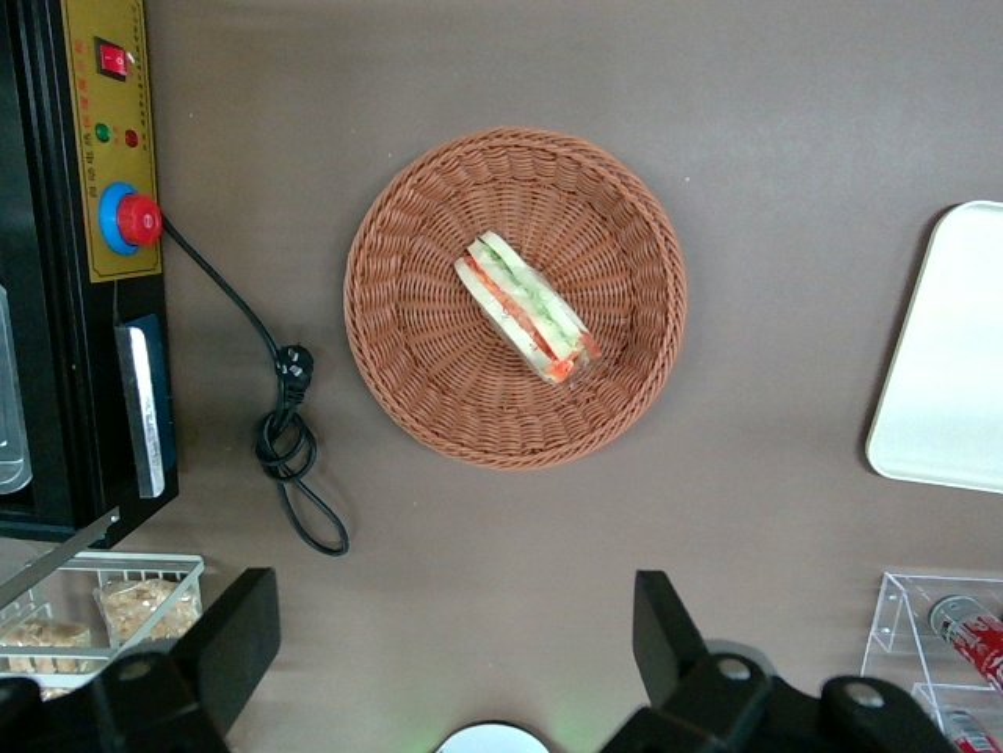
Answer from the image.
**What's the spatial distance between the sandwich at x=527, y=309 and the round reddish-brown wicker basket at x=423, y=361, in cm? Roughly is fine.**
14cm

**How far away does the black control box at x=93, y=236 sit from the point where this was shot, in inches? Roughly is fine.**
18in

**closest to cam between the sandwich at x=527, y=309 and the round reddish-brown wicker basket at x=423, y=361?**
the sandwich

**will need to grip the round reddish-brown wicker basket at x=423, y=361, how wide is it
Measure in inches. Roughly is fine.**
11in

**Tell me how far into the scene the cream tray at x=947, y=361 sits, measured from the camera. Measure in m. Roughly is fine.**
0.57m

